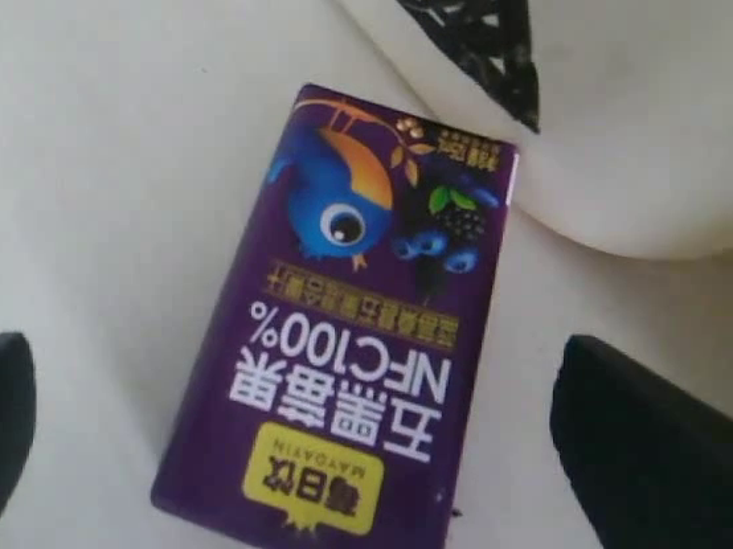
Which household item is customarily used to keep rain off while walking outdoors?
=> An umbrella
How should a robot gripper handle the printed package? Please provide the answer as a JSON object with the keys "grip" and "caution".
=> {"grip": "Grasp it gently by its two long sides", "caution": "Avoid squeezing hard, as it may dent or leak"}
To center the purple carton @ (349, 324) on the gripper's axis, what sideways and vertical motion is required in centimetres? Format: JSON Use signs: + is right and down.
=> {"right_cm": 0.8, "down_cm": -1.0}
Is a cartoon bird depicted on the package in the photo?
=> Yes, it is.
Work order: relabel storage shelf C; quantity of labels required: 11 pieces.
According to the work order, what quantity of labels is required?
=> 11 pieces
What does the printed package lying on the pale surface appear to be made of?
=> It appears to be made of coated paperboard.
